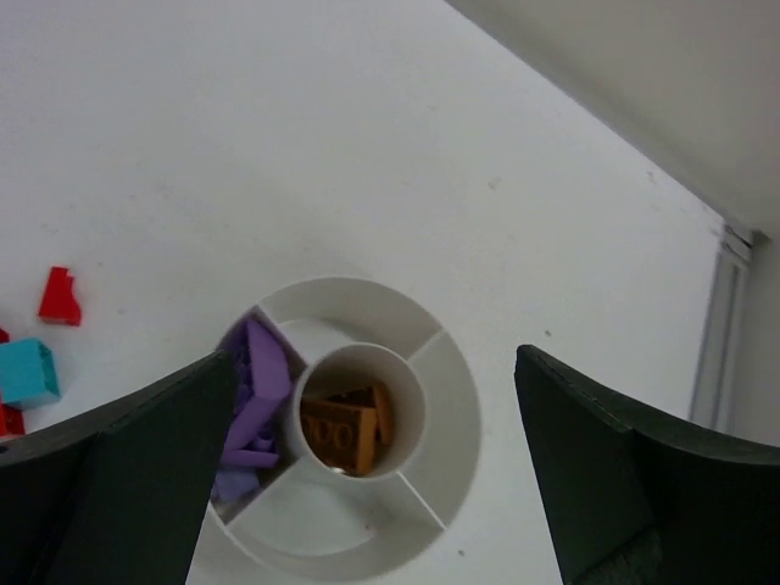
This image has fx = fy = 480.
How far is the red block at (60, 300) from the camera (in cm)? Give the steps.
Real span ~ 3.3 cm
Endpoints: (58, 323), (64, 268)
Span in the image = sqrt((64 - 58)**2 + (323 - 268)**2) = 55 px
Distance from the camera = focal length * real span / span in the image = 480 * 3.3 / 55 = 28.8 cm
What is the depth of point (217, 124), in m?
0.372
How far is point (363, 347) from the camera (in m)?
0.237
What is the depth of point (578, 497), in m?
0.099
